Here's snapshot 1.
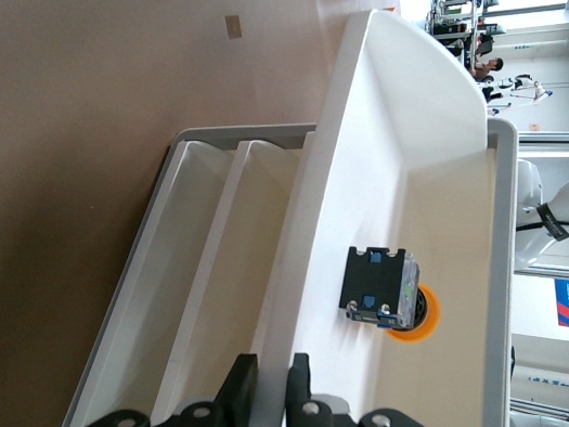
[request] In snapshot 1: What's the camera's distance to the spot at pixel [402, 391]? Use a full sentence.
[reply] Relative to the camera, the spot at pixel [402, 391] sits at a depth of 282 mm.
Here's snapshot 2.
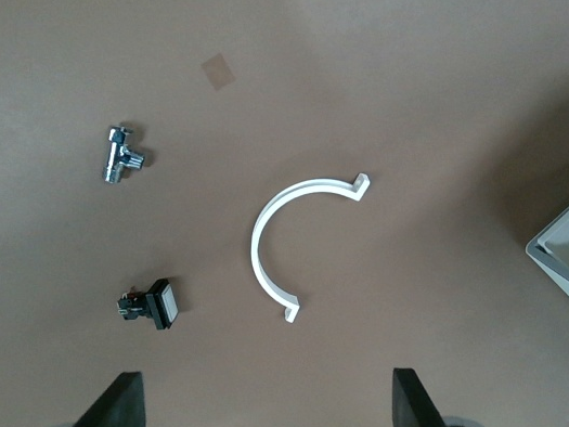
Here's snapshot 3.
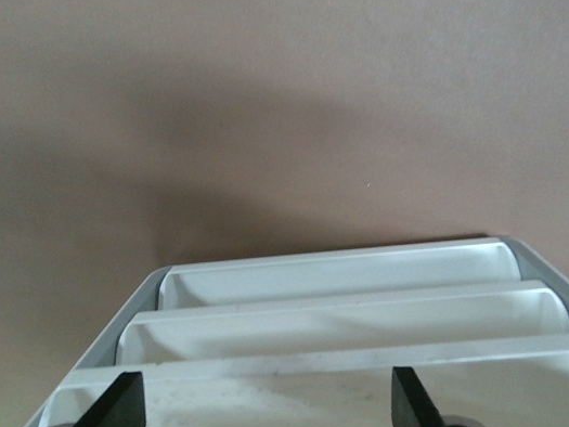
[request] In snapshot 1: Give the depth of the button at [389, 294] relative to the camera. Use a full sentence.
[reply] Measured from the camera, the button at [389, 294] is 232 mm away.
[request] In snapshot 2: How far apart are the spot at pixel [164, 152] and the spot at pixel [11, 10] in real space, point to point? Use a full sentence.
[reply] distance from the spot at pixel [164, 152] to the spot at pixel [11, 10] is roughly 183 mm
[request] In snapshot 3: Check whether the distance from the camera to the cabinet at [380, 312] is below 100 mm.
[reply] no
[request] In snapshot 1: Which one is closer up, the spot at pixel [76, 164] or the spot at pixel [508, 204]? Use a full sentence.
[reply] Of the spot at pixel [76, 164] and the spot at pixel [508, 204], the one in front from the camera's view is the spot at pixel [508, 204].
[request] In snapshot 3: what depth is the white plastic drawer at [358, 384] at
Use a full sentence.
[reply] The distance between the lens and the white plastic drawer at [358, 384] is 178 mm.
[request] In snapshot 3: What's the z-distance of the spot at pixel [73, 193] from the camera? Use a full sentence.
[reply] Relative to the camera, the spot at pixel [73, 193] sits at a depth of 322 mm.
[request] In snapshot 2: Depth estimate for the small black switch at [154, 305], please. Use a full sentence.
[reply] The depth of the small black switch at [154, 305] is 475 mm.
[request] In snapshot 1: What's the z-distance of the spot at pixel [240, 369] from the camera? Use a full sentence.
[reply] The photo places the spot at pixel [240, 369] at a depth of 147 mm.
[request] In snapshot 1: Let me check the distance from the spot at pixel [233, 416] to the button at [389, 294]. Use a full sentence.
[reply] The 3D distance between the spot at pixel [233, 416] and the button at [389, 294] comes to 133 mm.
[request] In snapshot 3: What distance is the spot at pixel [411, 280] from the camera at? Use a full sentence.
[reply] From where the picture was taken, the spot at pixel [411, 280] is about 301 mm away.
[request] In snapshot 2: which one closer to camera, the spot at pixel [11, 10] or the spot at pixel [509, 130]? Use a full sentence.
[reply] Depth-wise, of the spot at pixel [11, 10] and the spot at pixel [509, 130], the nearer is the spot at pixel [11, 10].
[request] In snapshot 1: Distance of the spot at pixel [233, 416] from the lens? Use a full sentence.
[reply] The camera is separated from the spot at pixel [233, 416] by 122 mm.
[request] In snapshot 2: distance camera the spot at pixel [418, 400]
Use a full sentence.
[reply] The camera depth at the spot at pixel [418, 400] is 122 mm.
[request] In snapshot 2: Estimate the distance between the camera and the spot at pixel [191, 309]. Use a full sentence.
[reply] The camera's distance to the spot at pixel [191, 309] comes out to 514 mm.
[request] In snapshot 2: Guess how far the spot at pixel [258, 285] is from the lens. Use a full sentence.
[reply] The spot at pixel [258, 285] has a depth from the camera of 511 mm.
